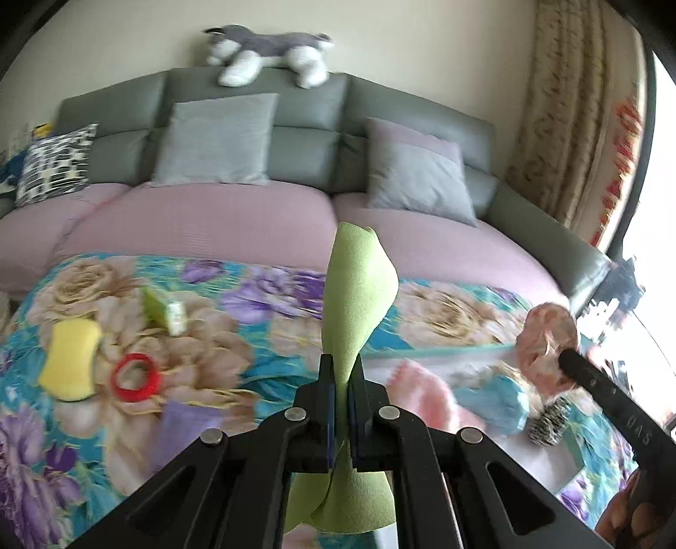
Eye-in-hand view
Prompt: So which is further, the pink cloth at pixel (424, 390) or the grey sofa at pixel (311, 111)?
Response: The grey sofa.

Prompt: So which is further, the light green cloth at pixel (359, 294) or the floral blanket at pixel (268, 307)?
Response: The floral blanket.

Prompt: So which is further, the point at (451, 185) or the point at (525, 138)?
Response: The point at (525, 138).

Prompt: So which is further, the point at (480, 115) or the point at (432, 117)?
Response: The point at (480, 115).

Prompt: distance from camera to the point at (545, 157)?
Response: 42.7 inches.

